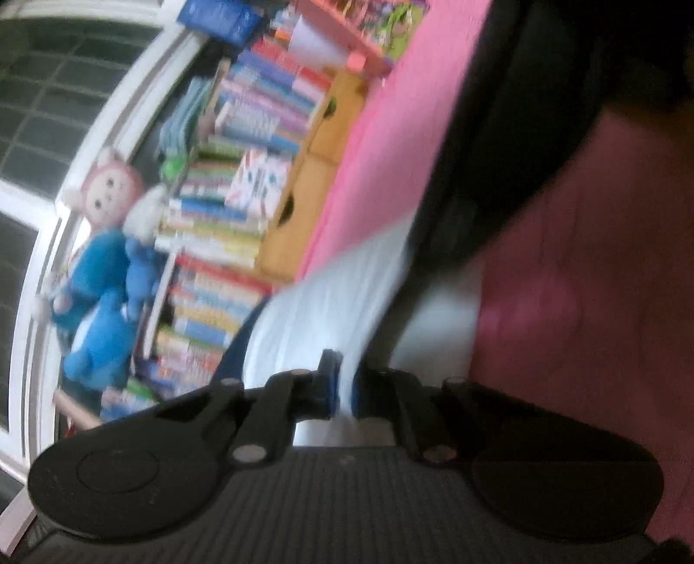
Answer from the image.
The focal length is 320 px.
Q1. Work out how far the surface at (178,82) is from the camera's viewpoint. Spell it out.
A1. Twenty-six inches

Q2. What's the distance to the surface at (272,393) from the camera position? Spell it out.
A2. Three inches

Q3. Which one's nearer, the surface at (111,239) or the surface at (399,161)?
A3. The surface at (399,161)

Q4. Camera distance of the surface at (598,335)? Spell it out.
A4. Three inches

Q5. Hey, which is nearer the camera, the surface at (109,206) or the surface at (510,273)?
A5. The surface at (510,273)

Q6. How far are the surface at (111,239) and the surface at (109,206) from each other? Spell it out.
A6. Four inches

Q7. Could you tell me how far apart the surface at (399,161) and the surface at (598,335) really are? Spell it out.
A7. Eleven inches

